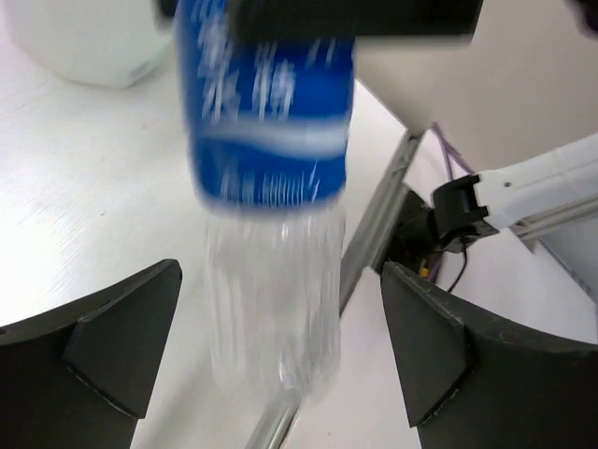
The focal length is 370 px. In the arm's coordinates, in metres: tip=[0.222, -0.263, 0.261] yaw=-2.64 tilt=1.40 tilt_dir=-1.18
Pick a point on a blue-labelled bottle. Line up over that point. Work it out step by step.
Blue-labelled bottle: pixel (268, 107)
Going straight down, the gripper lands at: (148, 352)
Gap right in the picture ≈ -0.030 m (measured parallel to the ground, though from here the point appears right of the landing spot)
Gap up in the picture ≈ 0.033 m
Picture right, in the arm's axes = (cos(yaw), sin(yaw)) = (cos(-2.64), sin(-2.64)) = (-0.877, -0.481)
Picture up, in the arm's axes = (-sin(yaw), cos(yaw)) = (0.481, -0.877)
Move = gap right * picture right + gap up * picture up = -0.030 * (-0.877, -0.481) + 0.033 * (0.481, -0.877) = (0.042, -0.015) m
Target = tip + move = (0.222, -0.263) + (0.042, -0.015) = (0.264, -0.278) m
Distance to move = sqrt(0.042^2 + (-0.015)^2) = 0.045 m
Lined up before the move (within 0.02 m)? 0.045 >= 0.02, so no
